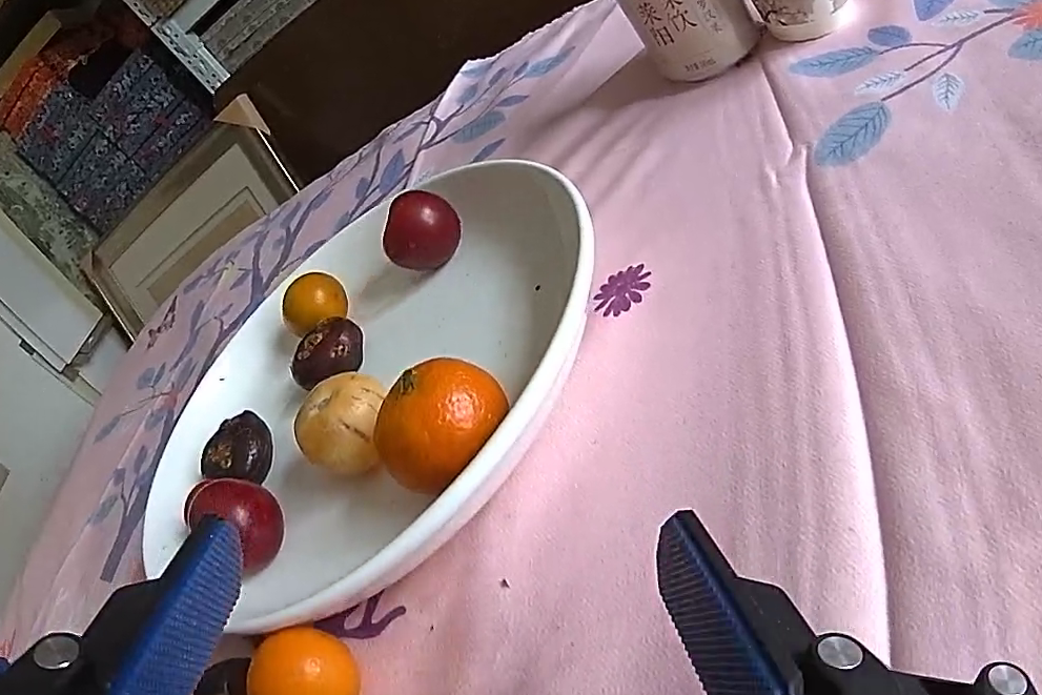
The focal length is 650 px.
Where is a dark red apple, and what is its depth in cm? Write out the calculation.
Position in the image: (422, 229)
Endpoints: (413, 270), (432, 193)
Size in the image = sqrt((432 - 413)**2 + (270 - 193)**2) = 79 px
Actual size ~ 4.1 cm
Distance from the camera = focal length * actual size / size in the image = 650 * 4.1 / 79 = 33.7 cm
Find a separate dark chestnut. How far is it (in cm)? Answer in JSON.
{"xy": [333, 348], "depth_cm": 31.1}
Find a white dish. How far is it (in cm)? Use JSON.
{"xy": [509, 305], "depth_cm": 27.6}
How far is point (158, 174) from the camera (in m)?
1.41
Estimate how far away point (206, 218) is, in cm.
129.2
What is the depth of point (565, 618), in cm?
16.9
